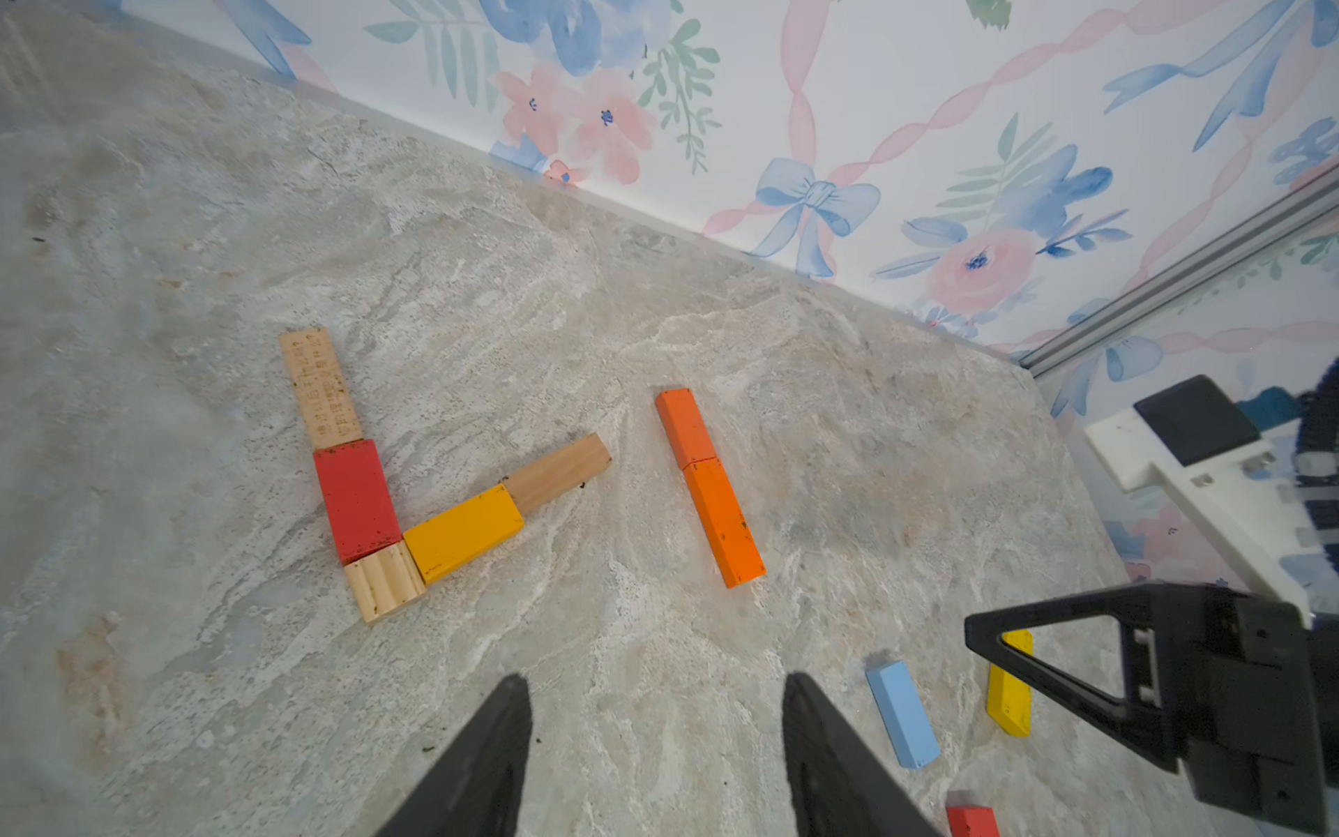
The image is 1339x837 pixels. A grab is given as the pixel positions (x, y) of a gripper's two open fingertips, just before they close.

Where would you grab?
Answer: [[870, 653], [927, 772]]

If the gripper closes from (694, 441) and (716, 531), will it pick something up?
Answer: No

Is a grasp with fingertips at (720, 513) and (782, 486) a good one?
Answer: No

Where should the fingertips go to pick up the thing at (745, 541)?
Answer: [[669, 502], [735, 469]]

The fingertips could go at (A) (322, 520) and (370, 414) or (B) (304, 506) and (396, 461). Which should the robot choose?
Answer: B

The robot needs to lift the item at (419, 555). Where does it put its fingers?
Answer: [[296, 555], [414, 470]]

